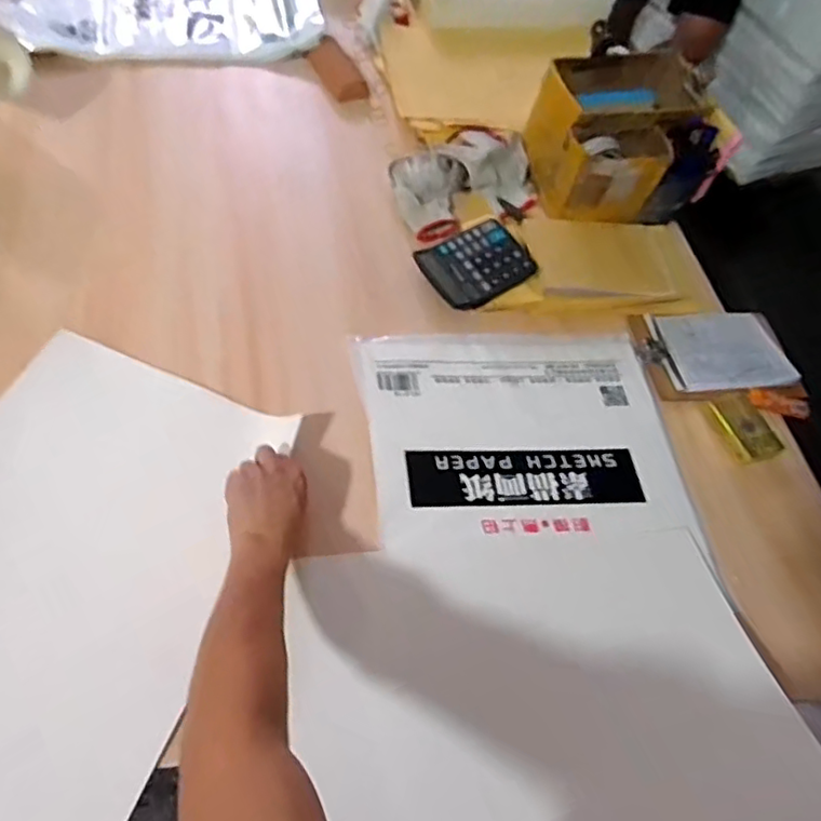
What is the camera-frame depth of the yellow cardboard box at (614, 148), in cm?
101.3
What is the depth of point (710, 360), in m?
0.88
